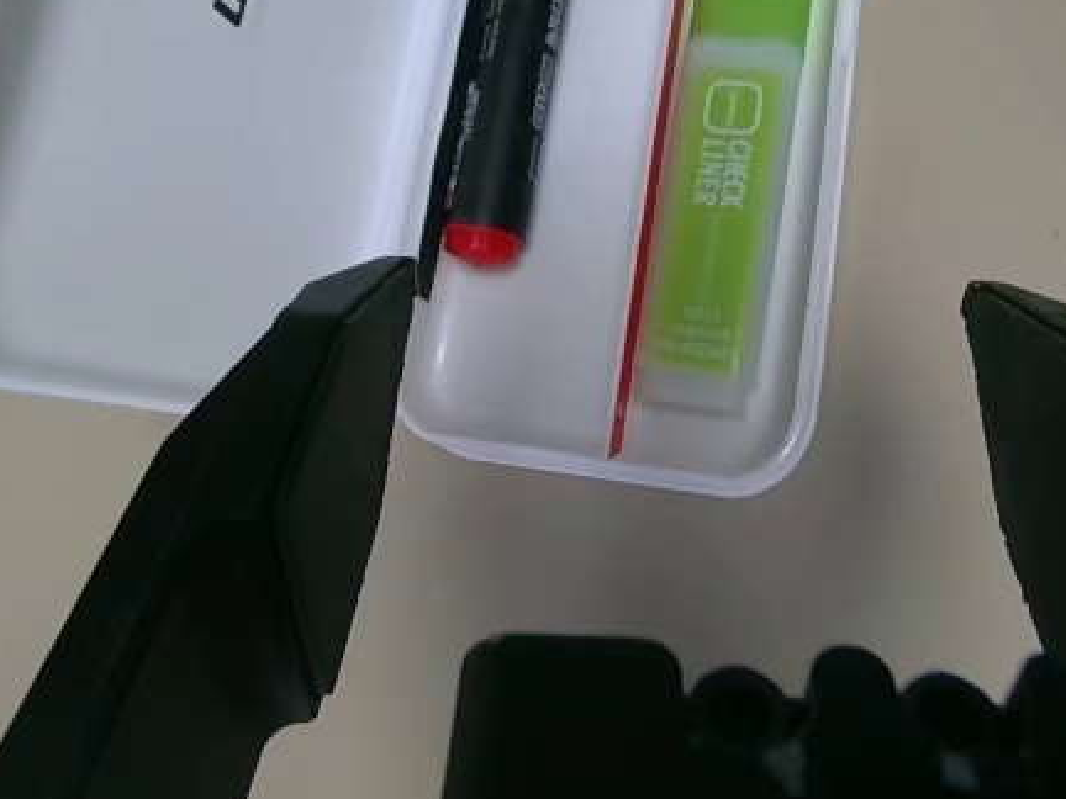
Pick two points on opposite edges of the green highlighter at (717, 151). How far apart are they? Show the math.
Physical size ≈ 2.4 cm
Opposite edges: (670, 145), (785, 162)
Size in pixels = sqrt((785 - 670)^2 + (162 - 145)^2) = 116 px
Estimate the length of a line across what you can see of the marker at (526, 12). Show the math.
Physical size ≈ 1.7 cm
Opposite edges: (490, 6), (563, 20)
Size in pixels = sqrt((563 - 490)^2 + (20 - 6)^2) = 74 px
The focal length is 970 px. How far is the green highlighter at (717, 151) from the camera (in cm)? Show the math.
Depth = focal length * physical size / size in pixels = 970 * 2.4 / 116 = 20.1 cm
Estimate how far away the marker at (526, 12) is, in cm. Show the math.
Depth = focal length * physical size / size in pixels = 970 * 1.7 / 74 = 22.3 cm
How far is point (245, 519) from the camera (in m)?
0.076
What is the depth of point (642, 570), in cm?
19.4
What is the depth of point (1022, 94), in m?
0.203
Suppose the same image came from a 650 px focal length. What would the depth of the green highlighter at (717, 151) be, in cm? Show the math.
Depth = focal length * physical size / size in pixels = 650 * 2.4 / 116 = 13.4 cm
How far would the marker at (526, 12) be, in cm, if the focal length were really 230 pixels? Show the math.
Depth = focal length * physical size / size in pixels = 230 * 1.7 / 74 = 5.3 cm
